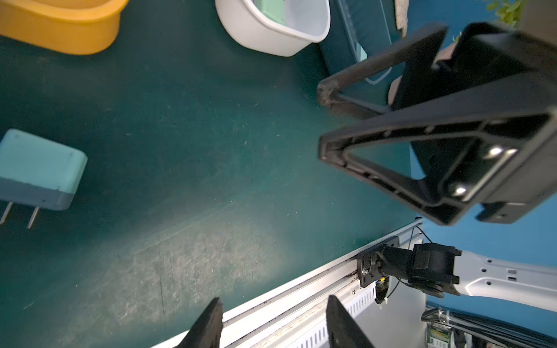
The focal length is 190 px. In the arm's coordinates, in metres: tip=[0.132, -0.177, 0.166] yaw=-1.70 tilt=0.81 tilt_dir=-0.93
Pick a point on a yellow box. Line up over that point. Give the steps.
Yellow box: pixel (72, 27)
Spot straight below the gripper: (191, 241)
Gap right in the picture ~ -0.092 m
Gap up in the picture ~ 0.151 m
Picture right, in the arm's axes = (cos(yaw), sin(yaw)) = (cos(-1.70), sin(-1.70)) = (-0.129, -0.992)
Picture up, in the arm's axes = (-sin(yaw), cos(yaw)) = (0.992, -0.129)
Move = gap right * picture right + gap up * picture up = -0.092 * (-0.129, -0.992) + 0.151 * (0.992, -0.129) = (0.162, 0.072) m
New position = tip + move = (0.132, -0.177) + (0.162, 0.072) = (0.294, -0.105) m
Distance to move = sqrt(0.162**2 + 0.072**2) = 0.177 m
Lined up already (within 0.02 m)? 0.177 >= 0.02, so no
